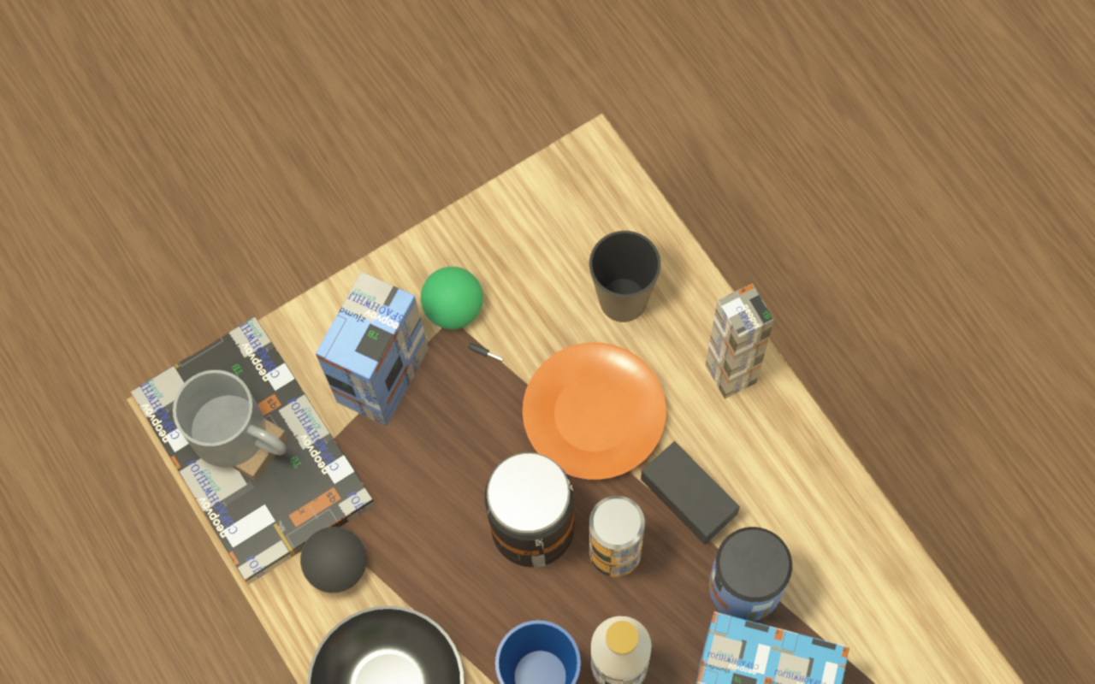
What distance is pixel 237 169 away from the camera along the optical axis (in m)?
2.72

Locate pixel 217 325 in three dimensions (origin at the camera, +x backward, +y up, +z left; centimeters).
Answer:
(-264.0, 2.4, 47.9)

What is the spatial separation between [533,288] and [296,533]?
36.6 cm

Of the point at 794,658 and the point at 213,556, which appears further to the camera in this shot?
the point at 213,556

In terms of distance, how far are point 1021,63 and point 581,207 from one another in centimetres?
105.7

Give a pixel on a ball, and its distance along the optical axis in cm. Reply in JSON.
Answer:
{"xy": [452, 297], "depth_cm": 188.7}

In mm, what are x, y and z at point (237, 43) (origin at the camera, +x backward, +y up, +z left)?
(-2791, 459, 476)

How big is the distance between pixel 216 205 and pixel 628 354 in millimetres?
1001

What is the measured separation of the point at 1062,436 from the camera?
2556 mm

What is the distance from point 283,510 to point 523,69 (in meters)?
1.10

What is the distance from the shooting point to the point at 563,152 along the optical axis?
2011 millimetres

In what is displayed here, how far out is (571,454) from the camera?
6.186 feet

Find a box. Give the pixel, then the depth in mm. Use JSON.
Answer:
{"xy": [689, 492], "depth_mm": 1842}

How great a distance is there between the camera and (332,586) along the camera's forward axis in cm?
180.7

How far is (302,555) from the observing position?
1.82 metres

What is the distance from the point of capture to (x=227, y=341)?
1.92m

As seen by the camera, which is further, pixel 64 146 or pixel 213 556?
pixel 64 146

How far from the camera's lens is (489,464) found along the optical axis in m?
1.89
